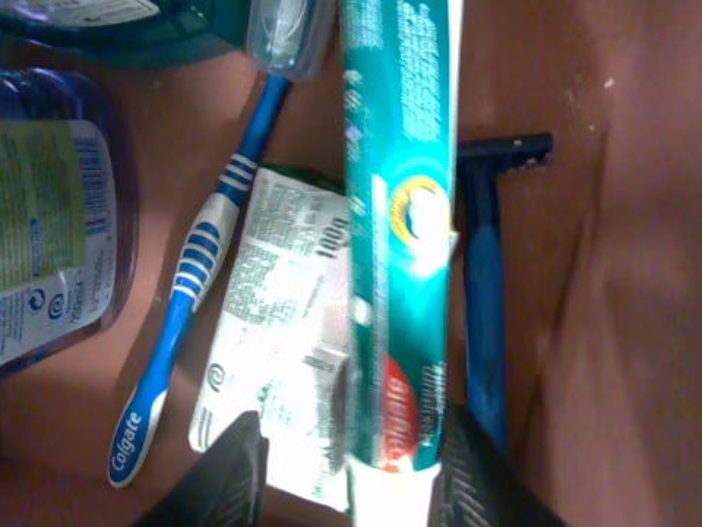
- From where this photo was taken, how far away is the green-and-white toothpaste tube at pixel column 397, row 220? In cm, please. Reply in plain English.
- The image puts the green-and-white toothpaste tube at pixel column 397, row 220 at a depth of 7.7 cm.
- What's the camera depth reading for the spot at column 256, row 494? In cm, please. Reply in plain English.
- The range from the camera to the spot at column 256, row 494 is 8.5 cm.
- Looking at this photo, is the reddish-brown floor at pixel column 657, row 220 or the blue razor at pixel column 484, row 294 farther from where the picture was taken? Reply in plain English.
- Looking at the reddish-brown floor at pixel column 657, row 220 and the blue razor at pixel column 484, row 294, the one further back is the blue razor.
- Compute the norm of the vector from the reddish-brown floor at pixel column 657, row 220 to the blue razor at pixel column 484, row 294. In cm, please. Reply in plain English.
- The segment joining the reddish-brown floor at pixel column 657, row 220 and the blue razor at pixel column 484, row 294 has a length of 4.5 cm.
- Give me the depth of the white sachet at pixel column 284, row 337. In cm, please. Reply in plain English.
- The white sachet at pixel column 284, row 337 lies at roughly 12.8 cm from the camera.
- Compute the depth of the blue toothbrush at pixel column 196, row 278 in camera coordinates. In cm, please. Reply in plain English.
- The range from the camera to the blue toothbrush at pixel column 196, row 278 is 14.5 cm.
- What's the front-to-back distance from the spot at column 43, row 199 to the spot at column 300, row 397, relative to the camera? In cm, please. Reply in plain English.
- The extra depth of the spot at column 300, row 397 over the spot at column 43, row 199 is 2.3 cm.
